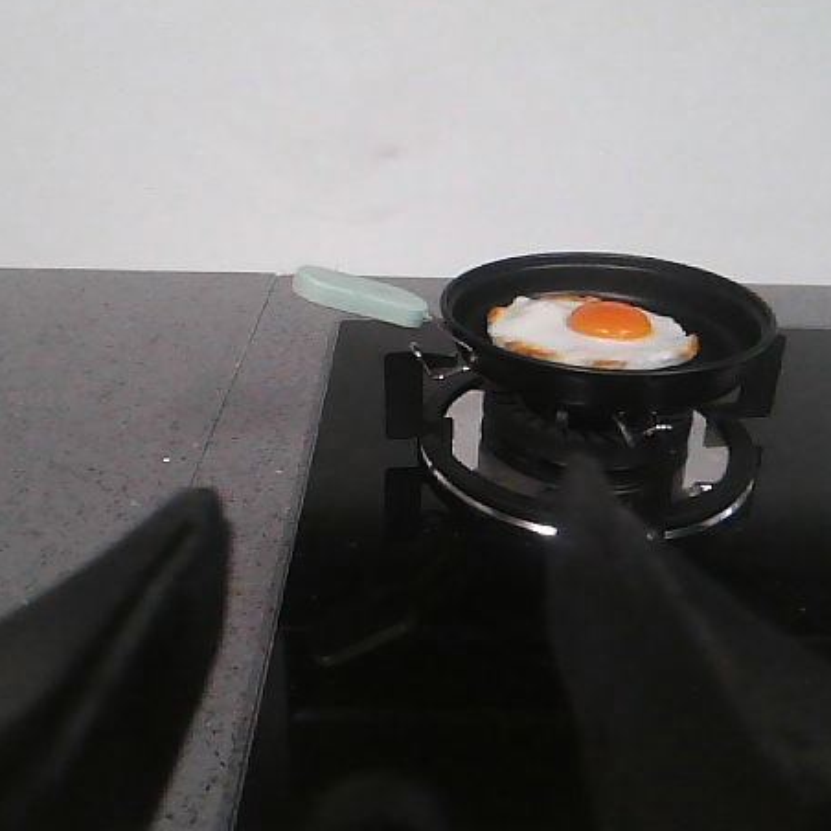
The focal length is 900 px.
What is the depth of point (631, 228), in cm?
72.6
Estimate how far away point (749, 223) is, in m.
0.724
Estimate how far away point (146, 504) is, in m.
0.451
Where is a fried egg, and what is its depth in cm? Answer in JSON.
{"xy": [592, 331], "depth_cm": 46.5}
